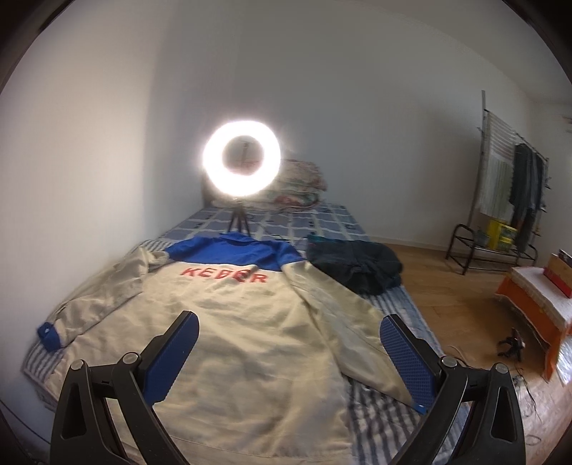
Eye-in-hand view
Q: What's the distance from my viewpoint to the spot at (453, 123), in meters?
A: 1.444 meters
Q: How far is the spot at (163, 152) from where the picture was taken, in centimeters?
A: 90.2 centimeters
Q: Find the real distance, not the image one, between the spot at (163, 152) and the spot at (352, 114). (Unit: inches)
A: 61.9 inches
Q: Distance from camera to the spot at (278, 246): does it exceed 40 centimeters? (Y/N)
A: Y
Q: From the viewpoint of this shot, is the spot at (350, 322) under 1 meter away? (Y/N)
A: Y
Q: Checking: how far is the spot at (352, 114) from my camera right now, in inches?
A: 63.5 inches
